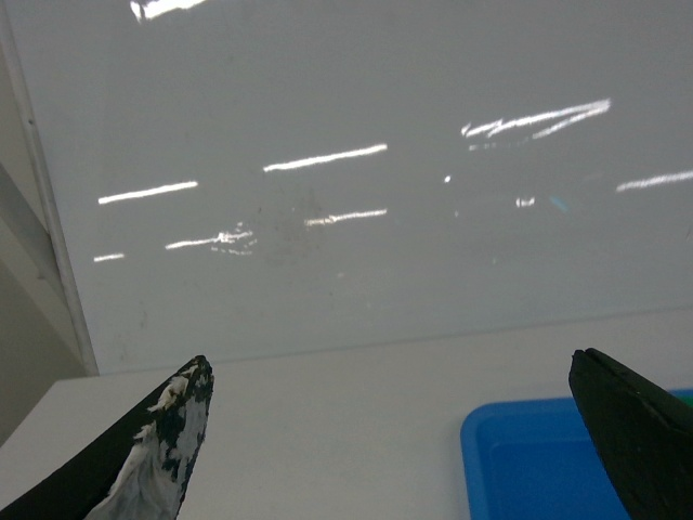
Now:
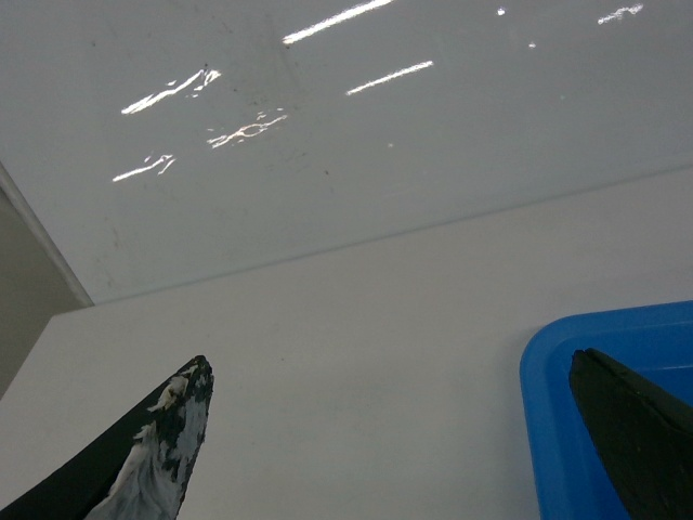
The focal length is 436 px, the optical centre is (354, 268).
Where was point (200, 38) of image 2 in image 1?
[261, 193]
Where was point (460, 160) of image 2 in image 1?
[425, 299]
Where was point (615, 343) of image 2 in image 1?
[517, 423]
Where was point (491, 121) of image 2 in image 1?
[447, 277]
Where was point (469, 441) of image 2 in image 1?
[425, 485]
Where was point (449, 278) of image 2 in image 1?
[413, 379]
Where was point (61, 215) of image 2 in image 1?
[101, 294]
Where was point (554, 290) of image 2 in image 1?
[483, 392]
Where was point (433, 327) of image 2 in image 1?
[401, 411]
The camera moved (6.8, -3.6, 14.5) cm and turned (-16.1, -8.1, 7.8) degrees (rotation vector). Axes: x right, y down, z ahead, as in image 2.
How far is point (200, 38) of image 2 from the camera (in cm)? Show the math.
Same point in image 1: (261, 193)
Lens distortion: small
Corrected for the turn = (261, 193) rotated by (16.1, 8.1, -7.8) degrees = (300, 71)
Shift in x = 300 - 200 = 100 px
Pixels from centre = 300 - 354 = -54 px
Depth = (focal length * move right - pixels from centre * move ahead) / shift = (436 * 6.8 - (-54) * 14.5) / 100 = (2964.8 - (-783)) / 100 = 3747.8 / 100 = 37.5 cm
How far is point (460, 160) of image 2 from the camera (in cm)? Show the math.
Same point in image 1: (425, 299)
Lens distortion: small
Corrected for the turn = (425, 299) rotated by (16.1, 8.1, -7.8) degrees = (488, 159)
Shift in x = 488 - 460 = 28 px
Pixels from centre = 488 - 354 = 134 px
Depth = (focal length * move right - pixels from centre * move ahead) / shift = (436 * 6.8 - 134 * 14.5) / 28 = (2964.8 - 1943) / 28 = 1021.8 / 28 = 36.5 cm
